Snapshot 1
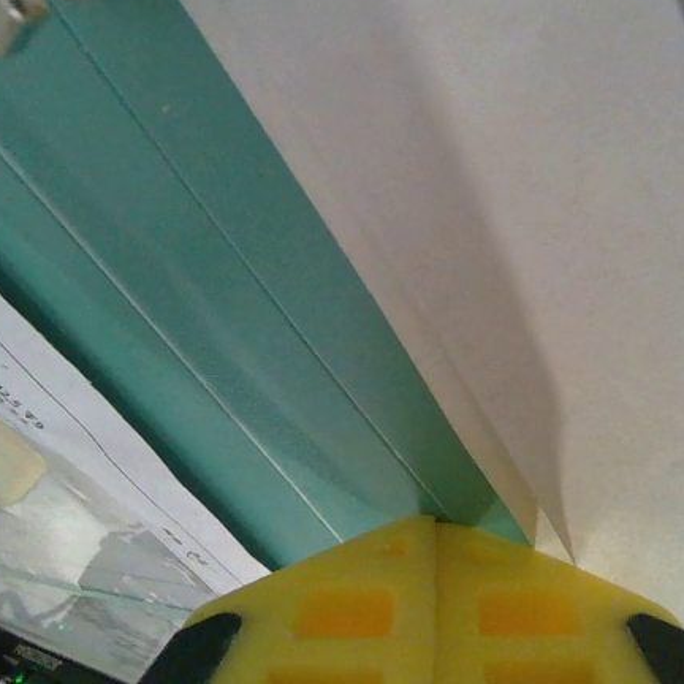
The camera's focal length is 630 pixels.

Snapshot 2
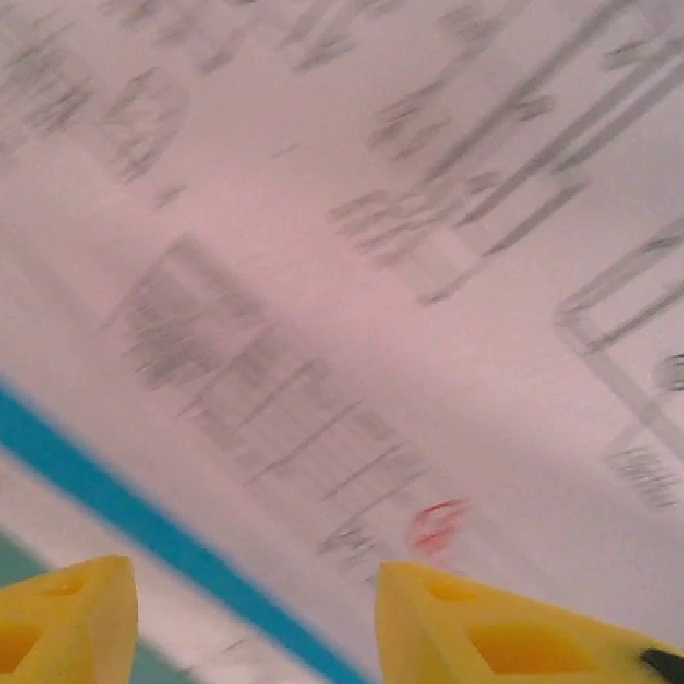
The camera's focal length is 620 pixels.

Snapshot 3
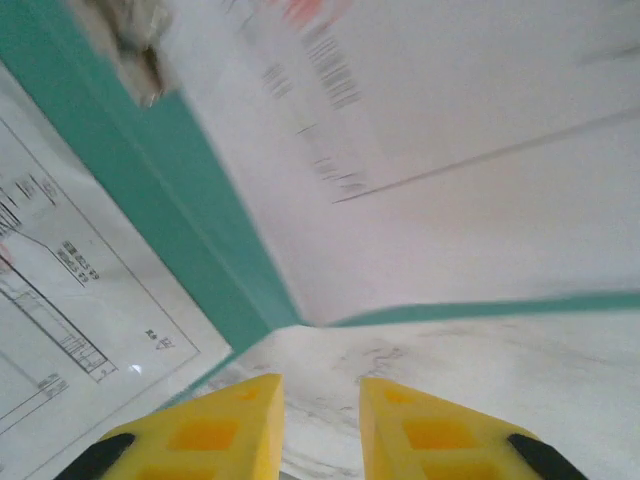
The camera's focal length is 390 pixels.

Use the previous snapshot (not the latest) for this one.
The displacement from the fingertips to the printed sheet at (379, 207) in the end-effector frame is 26 mm right, 45 mm up and 64 mm forward.
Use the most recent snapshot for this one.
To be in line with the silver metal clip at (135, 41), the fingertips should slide 59 mm left.
